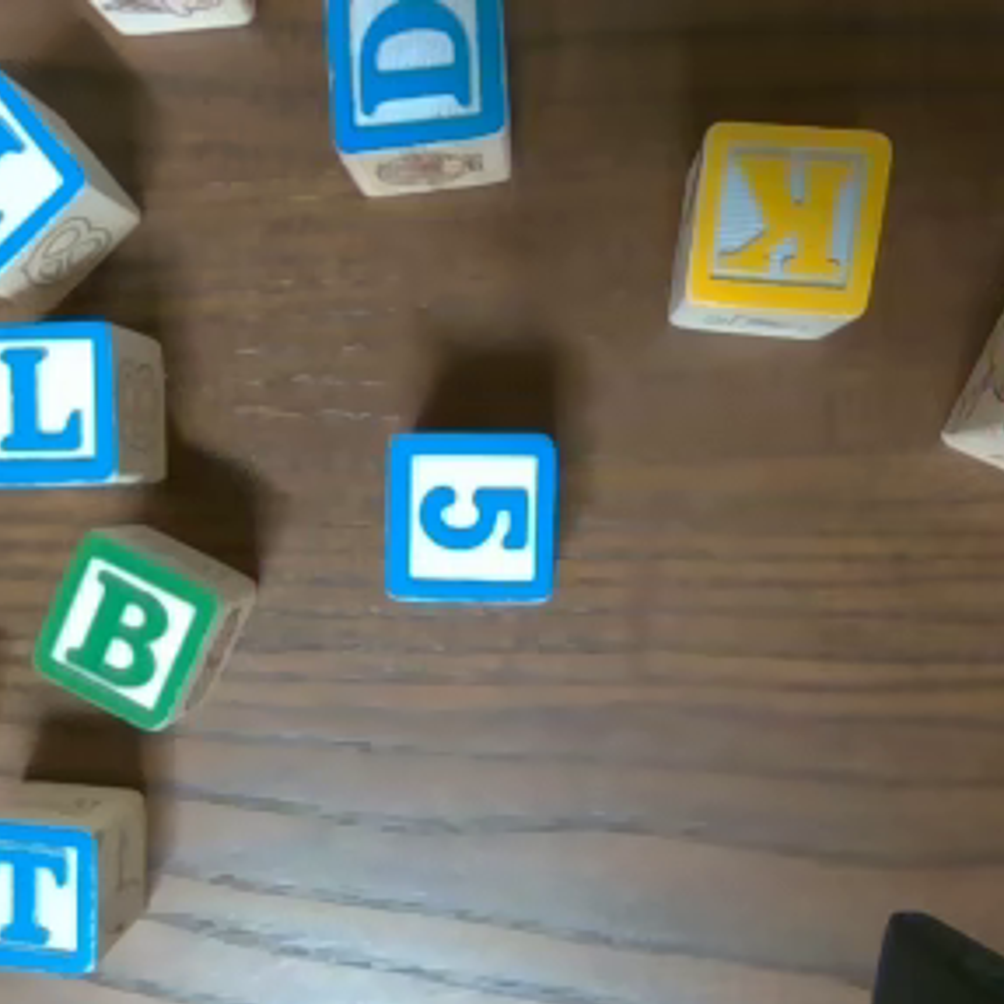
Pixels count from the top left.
Operator: Width of the blue-bordered cube located at <467, 477> greater than 3 inches? True or false?
Robot: False
